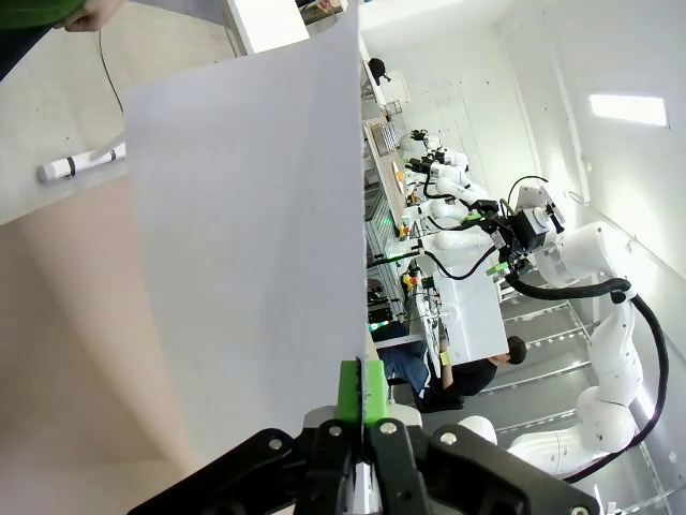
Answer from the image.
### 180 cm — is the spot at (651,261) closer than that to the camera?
no

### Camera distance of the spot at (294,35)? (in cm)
The range from the camera to the spot at (294,35) is 101 cm.

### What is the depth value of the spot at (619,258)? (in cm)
From where the picture was taken, the spot at (619,258) is about 63 cm away.

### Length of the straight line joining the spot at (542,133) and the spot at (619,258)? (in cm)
The Euclidean distance from the spot at (542,133) to the spot at (619,258) measures 457 cm.

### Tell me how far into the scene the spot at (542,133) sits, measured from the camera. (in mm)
The spot at (542,133) appears at a camera distance of 4359 mm.

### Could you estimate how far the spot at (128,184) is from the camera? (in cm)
The spot at (128,184) sits 31 cm from the camera.

